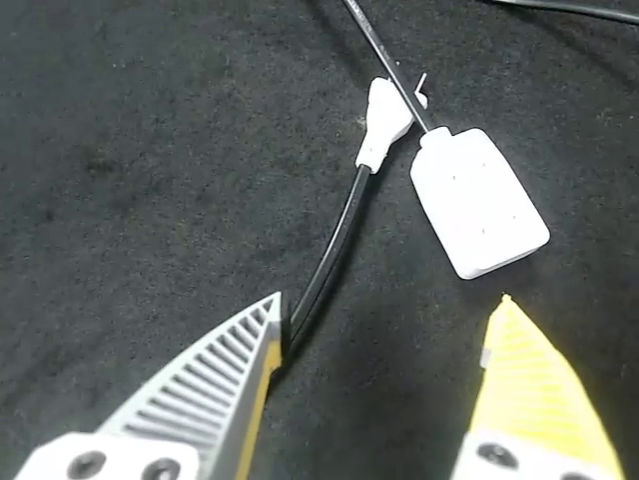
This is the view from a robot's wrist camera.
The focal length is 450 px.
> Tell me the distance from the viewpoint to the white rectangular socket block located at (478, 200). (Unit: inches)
6.2
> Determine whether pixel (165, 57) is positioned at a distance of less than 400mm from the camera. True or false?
True
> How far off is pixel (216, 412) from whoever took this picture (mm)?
86
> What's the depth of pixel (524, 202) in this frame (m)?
0.155
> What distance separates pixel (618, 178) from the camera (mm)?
178
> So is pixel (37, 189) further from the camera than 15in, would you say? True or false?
False
